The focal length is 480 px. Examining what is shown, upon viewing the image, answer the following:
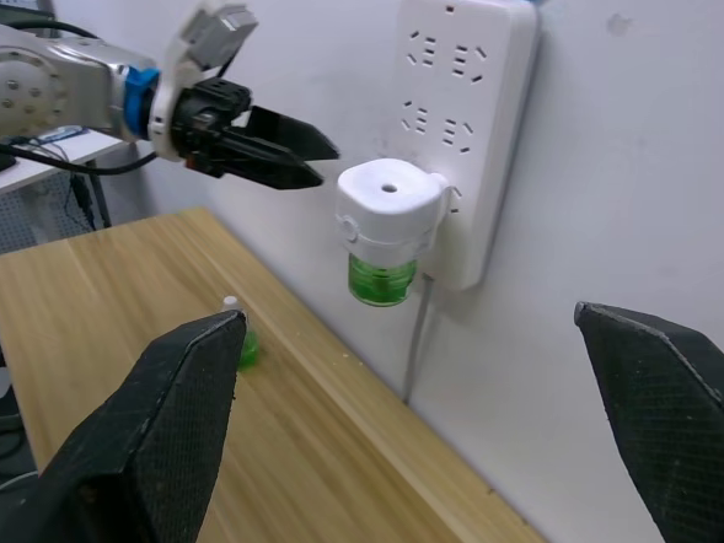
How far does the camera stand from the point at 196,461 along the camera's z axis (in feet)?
0.245

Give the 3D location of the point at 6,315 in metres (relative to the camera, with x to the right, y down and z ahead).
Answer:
(-0.411, 0.050, 0.559)

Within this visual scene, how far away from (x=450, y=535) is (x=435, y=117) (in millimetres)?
326

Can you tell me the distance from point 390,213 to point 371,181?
30mm

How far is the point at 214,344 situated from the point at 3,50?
313 millimetres

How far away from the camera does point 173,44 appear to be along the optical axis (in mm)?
316

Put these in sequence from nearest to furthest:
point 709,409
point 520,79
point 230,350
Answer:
1. point 709,409
2. point 230,350
3. point 520,79

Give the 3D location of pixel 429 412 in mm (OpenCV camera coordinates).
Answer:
(70, 146, 498)

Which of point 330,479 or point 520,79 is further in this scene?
point 330,479

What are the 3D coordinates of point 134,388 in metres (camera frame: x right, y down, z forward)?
(-0.032, 0.017, 0.068)

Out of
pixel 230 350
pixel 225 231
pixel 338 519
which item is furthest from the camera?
pixel 225 231

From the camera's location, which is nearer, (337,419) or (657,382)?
(657,382)

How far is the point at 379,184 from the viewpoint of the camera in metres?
0.305

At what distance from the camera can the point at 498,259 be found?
0.350 meters

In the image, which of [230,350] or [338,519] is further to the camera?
[338,519]

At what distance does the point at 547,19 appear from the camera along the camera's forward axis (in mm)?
262

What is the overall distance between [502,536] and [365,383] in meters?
0.188

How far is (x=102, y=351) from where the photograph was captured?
1.710 ft

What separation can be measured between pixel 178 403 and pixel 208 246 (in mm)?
658

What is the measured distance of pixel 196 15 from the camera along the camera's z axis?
0.995 ft

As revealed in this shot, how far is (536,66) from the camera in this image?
0.910ft

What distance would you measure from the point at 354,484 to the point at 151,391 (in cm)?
39.0

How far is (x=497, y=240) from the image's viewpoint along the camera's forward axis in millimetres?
344
